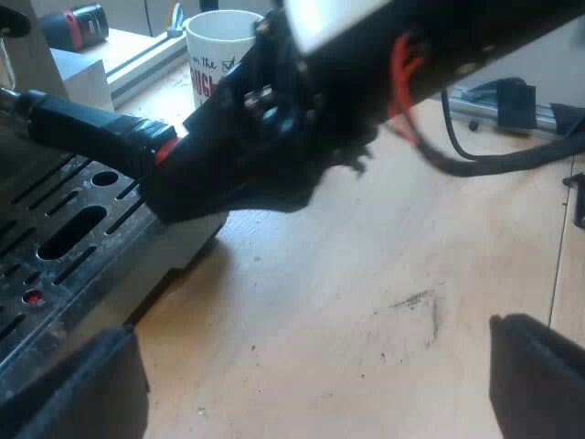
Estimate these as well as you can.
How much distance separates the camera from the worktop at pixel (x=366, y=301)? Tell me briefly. Around 40.0 cm.
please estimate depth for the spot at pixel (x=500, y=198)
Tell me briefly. About 49.6 cm.
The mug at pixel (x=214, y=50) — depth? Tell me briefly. It's 51.4 cm away.
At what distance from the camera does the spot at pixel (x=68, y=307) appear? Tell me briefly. Approximately 31.6 cm.
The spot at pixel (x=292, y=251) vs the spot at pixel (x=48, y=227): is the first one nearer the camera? No
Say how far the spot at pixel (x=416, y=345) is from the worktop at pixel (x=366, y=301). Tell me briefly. ~4.9 cm
